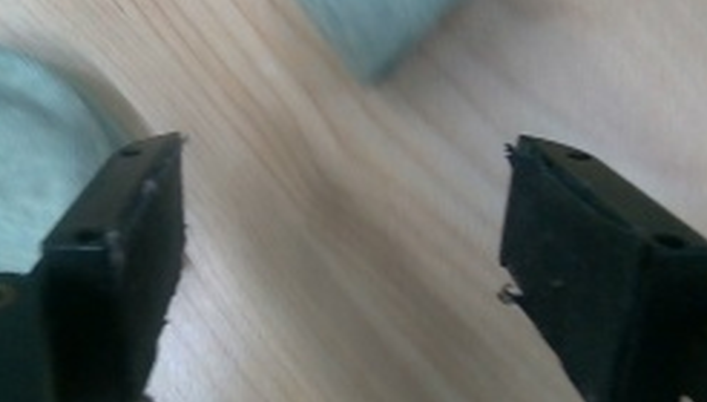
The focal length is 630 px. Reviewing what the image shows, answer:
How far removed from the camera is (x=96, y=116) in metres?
0.13

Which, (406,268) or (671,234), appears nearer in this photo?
(671,234)

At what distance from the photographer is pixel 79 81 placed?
142 millimetres

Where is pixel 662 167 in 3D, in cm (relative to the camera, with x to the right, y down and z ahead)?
(7.6, -0.9, 16.4)

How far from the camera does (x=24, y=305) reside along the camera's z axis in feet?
0.21

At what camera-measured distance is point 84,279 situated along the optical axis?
0.222 feet

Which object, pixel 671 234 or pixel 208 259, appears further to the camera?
pixel 208 259

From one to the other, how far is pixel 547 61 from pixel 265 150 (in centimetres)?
7.3

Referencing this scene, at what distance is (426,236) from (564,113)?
0.05 m

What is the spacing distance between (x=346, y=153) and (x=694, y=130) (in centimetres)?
8.7

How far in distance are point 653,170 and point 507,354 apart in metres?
0.06

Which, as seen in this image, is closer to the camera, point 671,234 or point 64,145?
point 671,234

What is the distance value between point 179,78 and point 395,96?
5.2 cm

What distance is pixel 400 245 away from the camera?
0.508 feet

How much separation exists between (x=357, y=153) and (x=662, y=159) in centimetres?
7.6

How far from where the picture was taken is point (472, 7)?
0.508 feet

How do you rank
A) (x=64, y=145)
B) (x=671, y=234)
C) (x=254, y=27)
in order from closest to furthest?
1. (x=671, y=234)
2. (x=64, y=145)
3. (x=254, y=27)

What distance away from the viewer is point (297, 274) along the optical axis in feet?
0.50

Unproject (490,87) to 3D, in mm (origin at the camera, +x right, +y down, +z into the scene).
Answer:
(33, -28, 156)

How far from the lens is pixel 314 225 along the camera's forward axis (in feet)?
0.50

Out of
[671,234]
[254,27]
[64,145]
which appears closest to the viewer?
[671,234]

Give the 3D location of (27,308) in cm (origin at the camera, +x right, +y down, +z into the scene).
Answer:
(-3.4, 1.1, 6.2)

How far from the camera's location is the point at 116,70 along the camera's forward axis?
0.14m
